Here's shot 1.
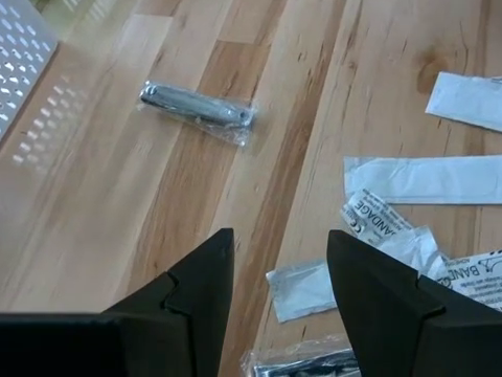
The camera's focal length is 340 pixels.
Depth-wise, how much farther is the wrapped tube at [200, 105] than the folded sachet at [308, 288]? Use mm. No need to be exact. Approx. 43 mm.
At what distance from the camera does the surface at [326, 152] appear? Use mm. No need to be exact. Approx. 209 mm.
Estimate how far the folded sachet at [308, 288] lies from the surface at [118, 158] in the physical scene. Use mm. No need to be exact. Approx. 153 mm.
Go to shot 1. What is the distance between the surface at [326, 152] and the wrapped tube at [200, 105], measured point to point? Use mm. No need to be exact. Approx. 88 mm.
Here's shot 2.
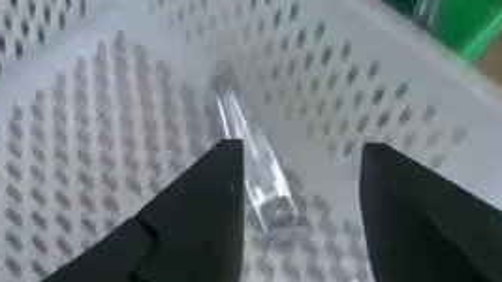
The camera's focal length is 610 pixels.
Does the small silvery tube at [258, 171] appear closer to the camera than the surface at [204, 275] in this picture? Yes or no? No.
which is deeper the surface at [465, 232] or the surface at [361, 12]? The surface at [361, 12].
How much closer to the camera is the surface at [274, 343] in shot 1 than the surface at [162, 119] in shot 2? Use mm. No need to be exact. 73 mm.
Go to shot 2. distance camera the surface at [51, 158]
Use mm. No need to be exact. Approx. 236 mm.
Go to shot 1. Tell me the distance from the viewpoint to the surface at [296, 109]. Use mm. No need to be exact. Approx. 223 mm.
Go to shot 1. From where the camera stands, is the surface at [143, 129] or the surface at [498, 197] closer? The surface at [498, 197].
